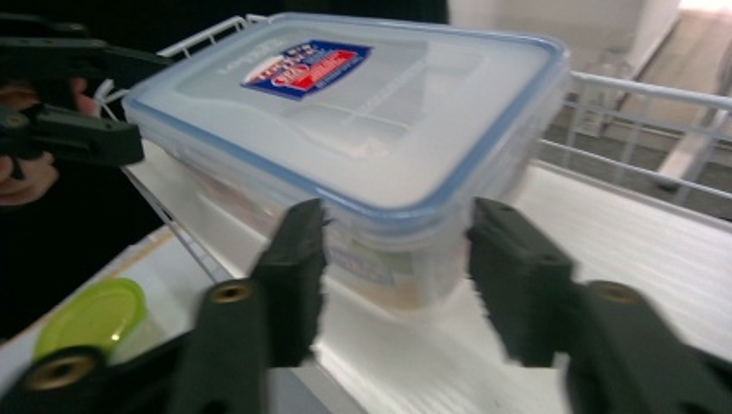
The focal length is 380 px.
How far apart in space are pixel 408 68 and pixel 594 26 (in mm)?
1469

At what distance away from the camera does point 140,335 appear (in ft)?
1.35

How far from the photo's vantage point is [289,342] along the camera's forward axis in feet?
0.24

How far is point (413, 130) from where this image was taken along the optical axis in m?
0.16

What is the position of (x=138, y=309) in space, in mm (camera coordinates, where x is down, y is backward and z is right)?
(101, -365, -222)

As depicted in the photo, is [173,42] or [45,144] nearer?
[45,144]

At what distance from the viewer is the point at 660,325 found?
62 millimetres

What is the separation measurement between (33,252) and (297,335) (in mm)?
1350

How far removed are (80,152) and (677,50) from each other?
7.439ft

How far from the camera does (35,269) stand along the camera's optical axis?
3.512 ft

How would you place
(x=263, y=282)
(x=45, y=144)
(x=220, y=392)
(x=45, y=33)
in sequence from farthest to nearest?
(x=45, y=33)
(x=45, y=144)
(x=263, y=282)
(x=220, y=392)

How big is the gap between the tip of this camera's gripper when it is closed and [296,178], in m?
0.05

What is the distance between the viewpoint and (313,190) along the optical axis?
0.13 metres

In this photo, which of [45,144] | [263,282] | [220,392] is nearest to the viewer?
[220,392]

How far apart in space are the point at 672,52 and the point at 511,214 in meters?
2.20

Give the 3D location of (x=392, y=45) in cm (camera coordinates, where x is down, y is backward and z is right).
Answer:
(-9.6, -22.4, 1.6)

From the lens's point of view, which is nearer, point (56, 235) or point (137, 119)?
point (137, 119)

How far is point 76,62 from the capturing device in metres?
0.22

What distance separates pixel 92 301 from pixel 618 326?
1.536ft

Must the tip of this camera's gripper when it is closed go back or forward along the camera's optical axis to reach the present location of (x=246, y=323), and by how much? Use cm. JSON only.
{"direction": "back", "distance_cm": 5.4}

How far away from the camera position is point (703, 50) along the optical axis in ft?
5.43

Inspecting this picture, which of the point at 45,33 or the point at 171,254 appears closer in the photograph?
the point at 45,33

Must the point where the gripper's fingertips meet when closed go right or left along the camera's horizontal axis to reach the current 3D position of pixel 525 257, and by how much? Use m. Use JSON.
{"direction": "right", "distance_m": 0.024}

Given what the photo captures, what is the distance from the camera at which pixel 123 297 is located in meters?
0.38

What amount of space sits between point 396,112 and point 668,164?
1486 millimetres

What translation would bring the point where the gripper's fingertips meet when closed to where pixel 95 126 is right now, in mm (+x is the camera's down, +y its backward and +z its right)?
(-44, -64, -137)

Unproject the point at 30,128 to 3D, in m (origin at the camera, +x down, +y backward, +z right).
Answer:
(-0.037, -0.176, -0.158)
